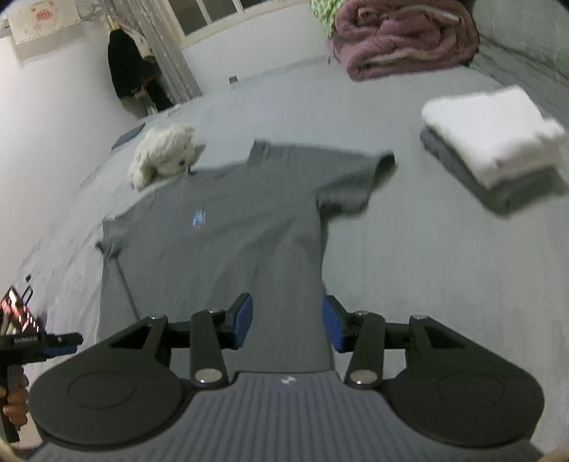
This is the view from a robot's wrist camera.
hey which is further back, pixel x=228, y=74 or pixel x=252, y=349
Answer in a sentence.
Pixel x=228, y=74 is deeper.
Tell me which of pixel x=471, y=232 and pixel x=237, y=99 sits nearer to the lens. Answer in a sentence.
That's pixel x=471, y=232.
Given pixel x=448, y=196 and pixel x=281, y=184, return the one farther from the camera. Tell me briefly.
Looks like pixel x=281, y=184.
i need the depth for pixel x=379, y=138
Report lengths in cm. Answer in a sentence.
I'd say 44.1 centimetres.
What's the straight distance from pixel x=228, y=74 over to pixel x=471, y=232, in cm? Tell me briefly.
About 260.0 centimetres apart.
